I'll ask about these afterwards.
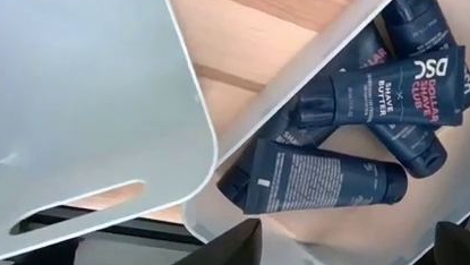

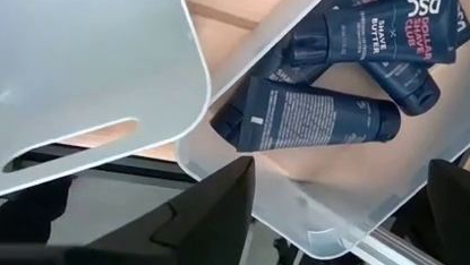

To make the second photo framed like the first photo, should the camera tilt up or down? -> up
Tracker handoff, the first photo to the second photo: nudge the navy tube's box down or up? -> up
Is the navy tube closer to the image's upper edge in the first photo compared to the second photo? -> no
